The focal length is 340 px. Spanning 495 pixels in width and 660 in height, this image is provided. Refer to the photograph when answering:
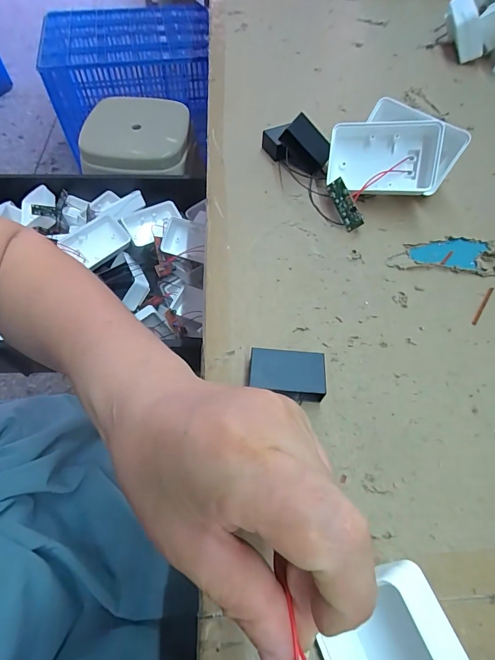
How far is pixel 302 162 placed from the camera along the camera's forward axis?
339mm

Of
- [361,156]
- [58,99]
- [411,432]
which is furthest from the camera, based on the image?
[58,99]

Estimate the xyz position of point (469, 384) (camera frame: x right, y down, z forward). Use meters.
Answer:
(0.153, 0.037, 0.236)

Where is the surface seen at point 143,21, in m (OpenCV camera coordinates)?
(-0.438, -1.303, 1.448)

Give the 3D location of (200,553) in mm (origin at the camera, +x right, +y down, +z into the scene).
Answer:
(-16, 74, 113)

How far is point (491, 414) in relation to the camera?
226mm

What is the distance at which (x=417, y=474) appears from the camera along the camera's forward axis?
0.206 meters

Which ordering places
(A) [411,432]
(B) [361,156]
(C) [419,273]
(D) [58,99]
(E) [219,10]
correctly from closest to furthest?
(A) [411,432] → (C) [419,273] → (B) [361,156] → (E) [219,10] → (D) [58,99]

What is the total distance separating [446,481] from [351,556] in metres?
0.155

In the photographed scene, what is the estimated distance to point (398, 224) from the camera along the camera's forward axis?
1.021ft

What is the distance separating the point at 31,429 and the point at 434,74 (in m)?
0.646

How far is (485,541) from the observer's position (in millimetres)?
190

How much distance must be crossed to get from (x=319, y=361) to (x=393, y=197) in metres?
0.198

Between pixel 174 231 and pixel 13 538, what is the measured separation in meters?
0.420

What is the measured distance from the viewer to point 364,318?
10.21 inches

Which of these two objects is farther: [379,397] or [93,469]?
[93,469]

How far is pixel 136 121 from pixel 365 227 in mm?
890

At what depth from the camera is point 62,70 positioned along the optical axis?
51.79 inches

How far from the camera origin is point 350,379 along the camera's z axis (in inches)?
9.24

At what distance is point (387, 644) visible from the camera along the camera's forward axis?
15.8cm

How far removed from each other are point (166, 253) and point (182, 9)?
5.138ft

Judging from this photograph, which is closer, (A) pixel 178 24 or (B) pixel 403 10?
(B) pixel 403 10
